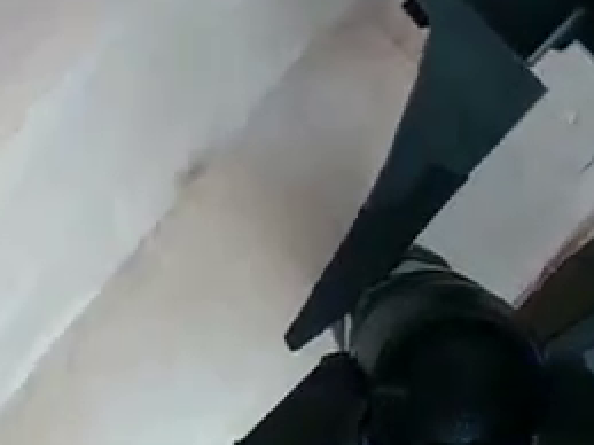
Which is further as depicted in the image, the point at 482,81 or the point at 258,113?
the point at 258,113

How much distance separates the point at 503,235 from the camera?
22.2 cm

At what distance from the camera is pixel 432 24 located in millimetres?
124

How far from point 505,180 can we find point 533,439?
14.6cm

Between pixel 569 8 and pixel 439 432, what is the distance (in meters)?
0.073

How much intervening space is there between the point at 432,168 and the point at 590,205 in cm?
10.7

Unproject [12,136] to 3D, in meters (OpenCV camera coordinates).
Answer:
(-0.081, -0.024, 0.225)

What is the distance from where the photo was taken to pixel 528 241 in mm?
221

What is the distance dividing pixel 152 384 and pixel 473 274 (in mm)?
102

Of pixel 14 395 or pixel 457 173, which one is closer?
pixel 457 173

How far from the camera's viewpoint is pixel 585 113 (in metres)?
0.222

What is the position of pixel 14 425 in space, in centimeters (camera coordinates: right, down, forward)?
(-8.1, 6.0, 22.3)

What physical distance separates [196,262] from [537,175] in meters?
0.107

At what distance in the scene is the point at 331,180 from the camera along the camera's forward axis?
0.224 metres

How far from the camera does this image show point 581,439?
0.072 metres

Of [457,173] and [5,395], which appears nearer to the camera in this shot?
[457,173]

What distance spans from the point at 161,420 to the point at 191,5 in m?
0.123

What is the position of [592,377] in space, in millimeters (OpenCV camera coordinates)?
(38, 20, 89)

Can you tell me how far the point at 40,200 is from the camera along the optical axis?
0.225 m

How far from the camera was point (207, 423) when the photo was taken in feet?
0.728

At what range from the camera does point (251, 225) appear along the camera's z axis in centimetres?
22.4
